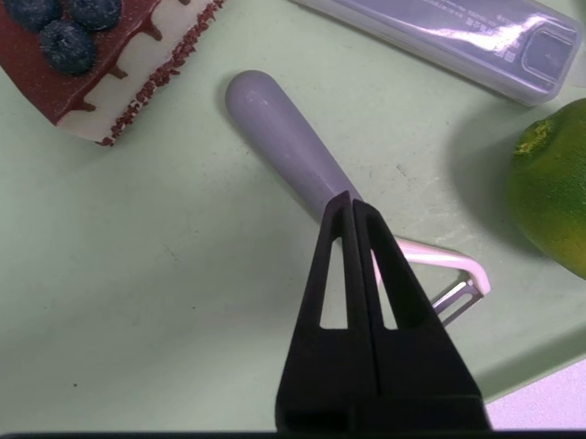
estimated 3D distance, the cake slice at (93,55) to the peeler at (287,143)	0.07 m
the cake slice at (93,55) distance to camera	0.13 m
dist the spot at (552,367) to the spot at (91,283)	0.22 m
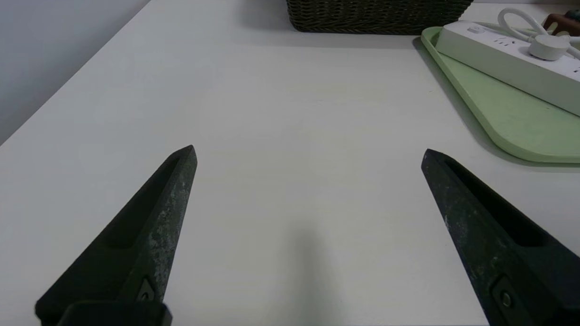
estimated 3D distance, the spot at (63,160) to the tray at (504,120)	0.39 m
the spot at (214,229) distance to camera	0.20 m
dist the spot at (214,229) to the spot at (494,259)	0.16 m
